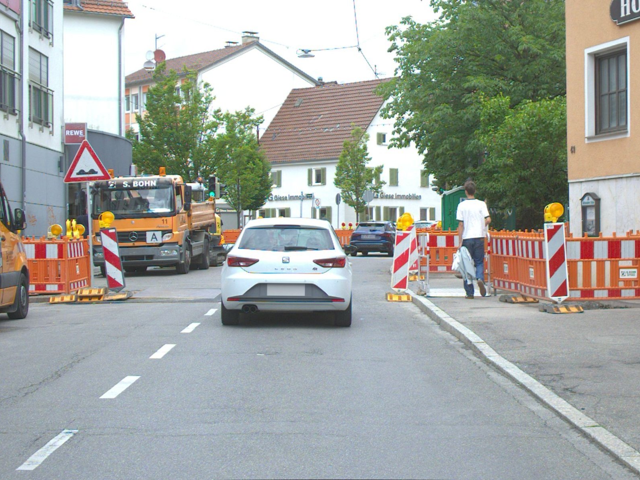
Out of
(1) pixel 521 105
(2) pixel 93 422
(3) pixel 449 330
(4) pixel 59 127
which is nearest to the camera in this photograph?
(2) pixel 93 422

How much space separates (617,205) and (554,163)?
803 cm

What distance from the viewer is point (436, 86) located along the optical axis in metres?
35.4

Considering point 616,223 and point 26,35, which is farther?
point 26,35

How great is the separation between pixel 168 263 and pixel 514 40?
10381mm

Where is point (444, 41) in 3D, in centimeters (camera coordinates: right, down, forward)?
(316, -501, 3468)

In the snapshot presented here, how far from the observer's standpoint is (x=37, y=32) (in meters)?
39.6

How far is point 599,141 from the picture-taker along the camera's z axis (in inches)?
922

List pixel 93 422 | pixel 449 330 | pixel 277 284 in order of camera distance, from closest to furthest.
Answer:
pixel 93 422 → pixel 277 284 → pixel 449 330

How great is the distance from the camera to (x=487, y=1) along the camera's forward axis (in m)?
37.2

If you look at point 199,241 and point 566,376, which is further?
point 199,241

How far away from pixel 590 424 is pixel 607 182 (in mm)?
13916

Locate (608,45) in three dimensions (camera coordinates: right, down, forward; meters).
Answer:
(4.88, -3.27, 23.14)

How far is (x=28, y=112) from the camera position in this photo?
38.9m

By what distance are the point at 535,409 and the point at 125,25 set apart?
50483mm

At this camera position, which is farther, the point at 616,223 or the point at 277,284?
the point at 616,223

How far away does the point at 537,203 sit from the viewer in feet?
101

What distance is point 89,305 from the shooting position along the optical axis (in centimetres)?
2285

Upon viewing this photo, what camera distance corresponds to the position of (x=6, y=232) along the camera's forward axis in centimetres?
1830

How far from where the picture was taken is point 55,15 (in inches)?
1641

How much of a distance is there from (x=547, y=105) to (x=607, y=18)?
25.8ft

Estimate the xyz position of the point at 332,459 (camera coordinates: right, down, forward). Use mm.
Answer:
(77, 1353, 8531)

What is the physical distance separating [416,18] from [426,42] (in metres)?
6.29
